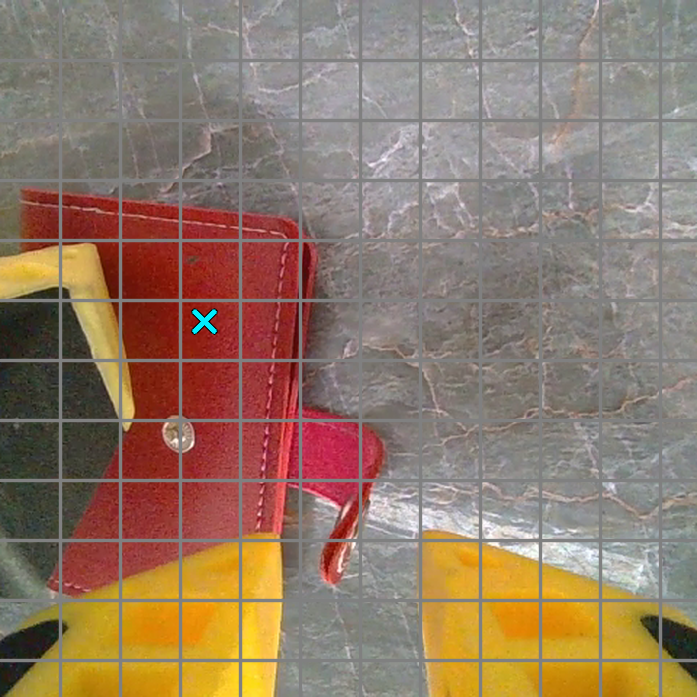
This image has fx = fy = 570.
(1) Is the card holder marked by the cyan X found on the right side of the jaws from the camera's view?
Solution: no
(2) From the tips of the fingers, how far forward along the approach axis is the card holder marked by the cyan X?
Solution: Measured along the approach axis, the fingertips are short of the card holder marked by the cyan X by 4.7 centimeters.
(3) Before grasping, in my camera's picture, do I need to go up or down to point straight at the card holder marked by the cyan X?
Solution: Judging by the wrist camera, the tool tip reaches alignment with the card holder marked by the cyan X by moving up.
